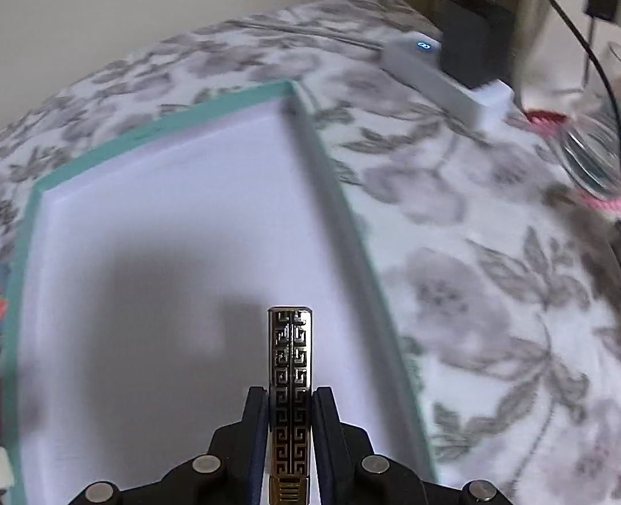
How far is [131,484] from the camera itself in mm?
140

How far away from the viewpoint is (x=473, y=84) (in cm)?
22.2

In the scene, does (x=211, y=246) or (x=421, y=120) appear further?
(x=421, y=120)

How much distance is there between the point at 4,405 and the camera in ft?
0.46

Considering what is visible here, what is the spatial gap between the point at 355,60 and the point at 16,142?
44.0cm

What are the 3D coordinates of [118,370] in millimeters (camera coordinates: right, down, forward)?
(-111, 66, 174)

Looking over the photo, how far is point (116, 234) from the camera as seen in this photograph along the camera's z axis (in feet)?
0.73

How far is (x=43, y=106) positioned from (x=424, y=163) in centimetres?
51.0

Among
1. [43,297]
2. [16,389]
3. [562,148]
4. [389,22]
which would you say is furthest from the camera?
[389,22]

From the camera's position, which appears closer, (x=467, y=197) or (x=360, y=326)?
(x=360, y=326)

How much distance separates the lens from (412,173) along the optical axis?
0.23 metres

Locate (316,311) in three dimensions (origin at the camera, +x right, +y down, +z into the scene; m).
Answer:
(0.003, 0.030, 0.181)

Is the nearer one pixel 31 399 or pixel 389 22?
pixel 31 399

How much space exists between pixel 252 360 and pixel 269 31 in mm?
367

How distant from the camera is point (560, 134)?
244 millimetres

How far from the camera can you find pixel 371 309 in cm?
17.5

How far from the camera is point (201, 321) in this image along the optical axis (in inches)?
7.25

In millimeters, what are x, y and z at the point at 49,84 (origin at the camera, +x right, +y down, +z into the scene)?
(-377, -274, 378)

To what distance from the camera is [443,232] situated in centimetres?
20.0

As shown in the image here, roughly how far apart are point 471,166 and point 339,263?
0.12m

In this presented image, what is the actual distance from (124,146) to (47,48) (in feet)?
1.09

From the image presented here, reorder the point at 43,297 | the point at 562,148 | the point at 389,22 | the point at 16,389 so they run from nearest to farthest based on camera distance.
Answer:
the point at 16,389
the point at 43,297
the point at 562,148
the point at 389,22

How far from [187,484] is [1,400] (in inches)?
7.29
